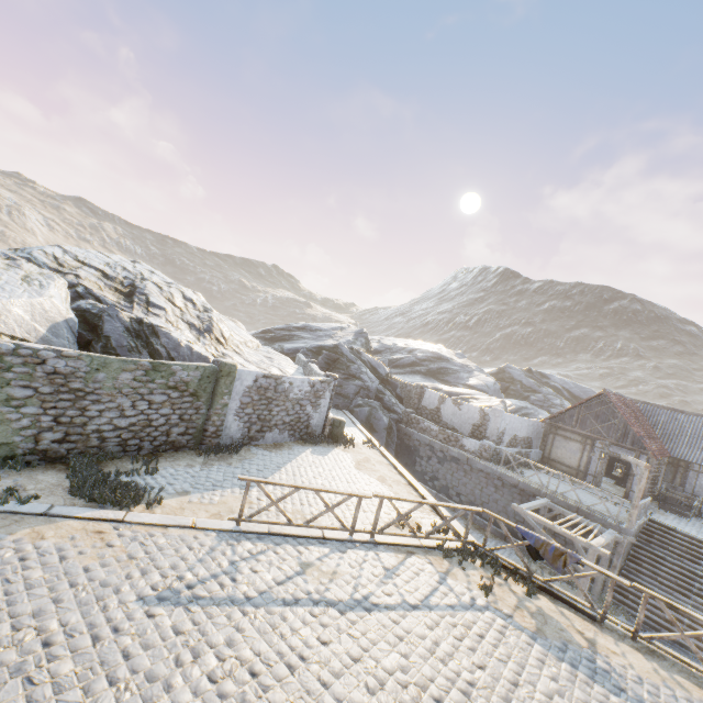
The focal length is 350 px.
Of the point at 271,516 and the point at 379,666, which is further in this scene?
the point at 271,516

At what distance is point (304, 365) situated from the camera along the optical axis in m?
24.0

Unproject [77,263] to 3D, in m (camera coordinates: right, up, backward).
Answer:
(-13.60, 4.39, -17.44)

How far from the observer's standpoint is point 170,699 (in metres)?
4.50

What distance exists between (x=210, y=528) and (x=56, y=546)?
276 centimetres

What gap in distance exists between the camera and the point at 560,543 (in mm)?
17125

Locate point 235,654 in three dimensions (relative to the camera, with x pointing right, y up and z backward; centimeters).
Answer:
(-175, -457, -531)

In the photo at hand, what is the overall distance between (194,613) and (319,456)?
9042 millimetres

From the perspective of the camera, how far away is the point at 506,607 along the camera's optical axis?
8.01 metres

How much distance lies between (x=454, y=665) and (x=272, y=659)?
10.4ft

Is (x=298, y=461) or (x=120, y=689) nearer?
(x=120, y=689)

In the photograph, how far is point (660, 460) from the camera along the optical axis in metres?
21.1

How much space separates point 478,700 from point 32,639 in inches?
260

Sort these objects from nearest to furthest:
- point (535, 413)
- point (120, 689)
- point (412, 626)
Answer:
point (120, 689), point (412, 626), point (535, 413)

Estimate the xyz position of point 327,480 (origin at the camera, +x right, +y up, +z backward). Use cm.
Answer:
(-84, -460, -1254)

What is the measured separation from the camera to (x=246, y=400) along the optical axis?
13.5 m

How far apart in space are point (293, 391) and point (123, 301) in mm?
9318

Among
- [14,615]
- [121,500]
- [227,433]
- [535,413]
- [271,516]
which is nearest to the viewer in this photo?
[14,615]

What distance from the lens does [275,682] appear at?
5039 millimetres

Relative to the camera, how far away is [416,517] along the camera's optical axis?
11.4m

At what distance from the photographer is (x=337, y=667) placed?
5520 mm

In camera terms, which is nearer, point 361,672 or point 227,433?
point 361,672

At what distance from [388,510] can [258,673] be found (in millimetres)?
6810
